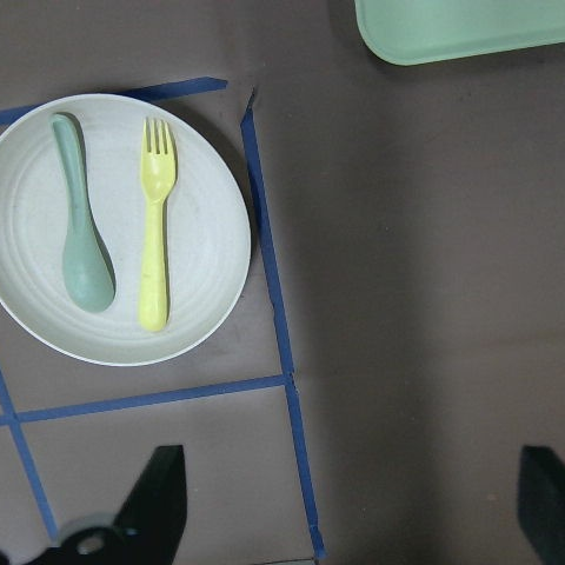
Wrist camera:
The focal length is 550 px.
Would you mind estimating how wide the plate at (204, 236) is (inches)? Probably around 8.0in.
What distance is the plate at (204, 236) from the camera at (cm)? I'd estimate 42.6cm.
